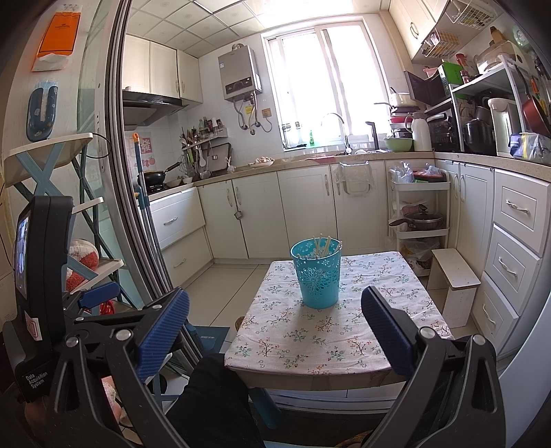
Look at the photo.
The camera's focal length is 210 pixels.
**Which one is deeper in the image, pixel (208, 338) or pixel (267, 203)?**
The farther one is pixel (267, 203).

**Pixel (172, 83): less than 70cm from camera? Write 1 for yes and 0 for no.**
0

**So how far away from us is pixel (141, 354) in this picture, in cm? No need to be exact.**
Pixel (141, 354) sits about 6cm away.

